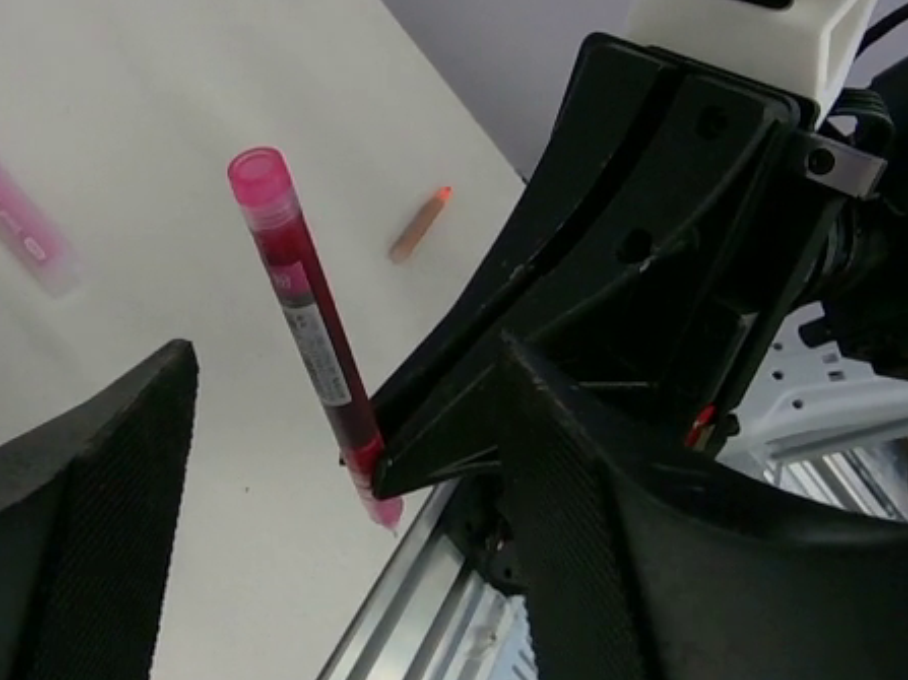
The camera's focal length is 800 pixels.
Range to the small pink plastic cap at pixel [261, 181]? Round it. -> The z-distance from the camera to the small pink plastic cap at pixel [261, 181] is 5 inches.
